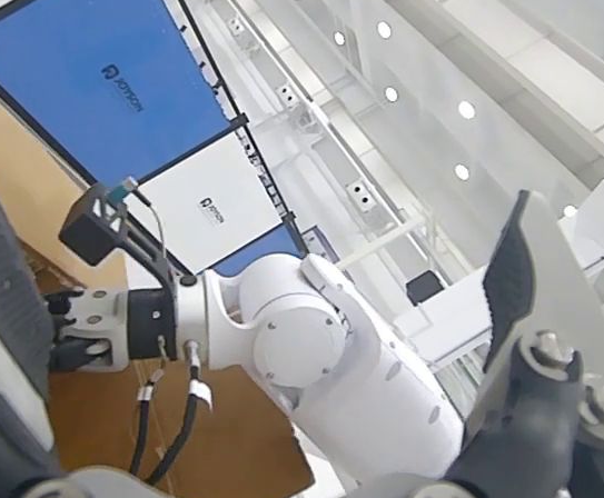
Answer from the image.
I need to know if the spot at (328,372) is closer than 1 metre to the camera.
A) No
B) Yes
B
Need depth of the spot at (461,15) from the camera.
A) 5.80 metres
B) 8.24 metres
A
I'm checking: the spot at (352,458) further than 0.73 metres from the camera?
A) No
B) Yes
A
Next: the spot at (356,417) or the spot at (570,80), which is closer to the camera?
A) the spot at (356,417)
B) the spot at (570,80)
A
